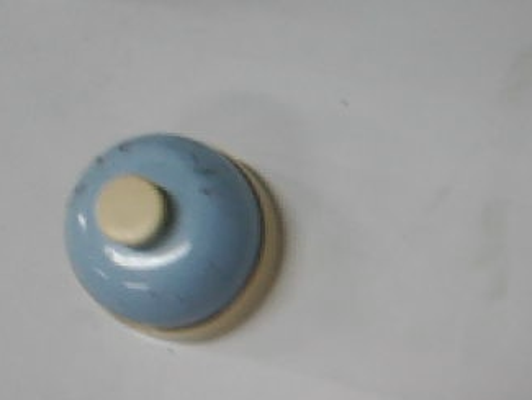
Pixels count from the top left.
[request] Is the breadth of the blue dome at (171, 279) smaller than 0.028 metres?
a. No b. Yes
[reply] a
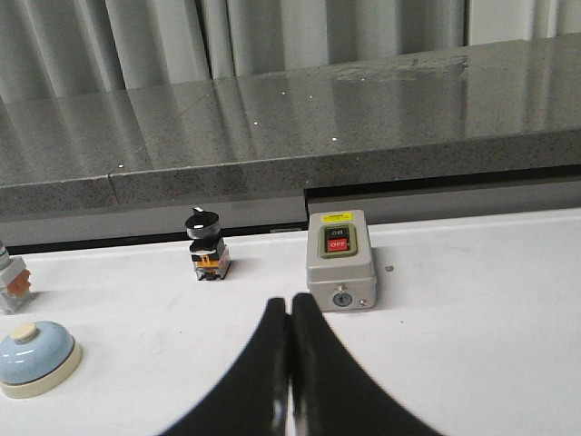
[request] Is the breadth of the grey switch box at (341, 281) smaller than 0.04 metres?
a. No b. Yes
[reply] a
